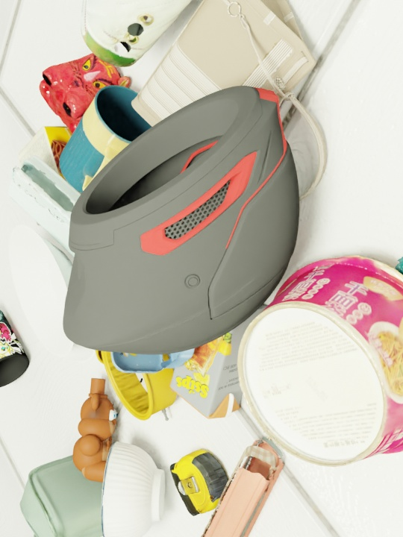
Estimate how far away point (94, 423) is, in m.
0.856
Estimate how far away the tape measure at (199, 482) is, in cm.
76.1
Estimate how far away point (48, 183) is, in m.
0.858
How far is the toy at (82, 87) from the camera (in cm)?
84.1
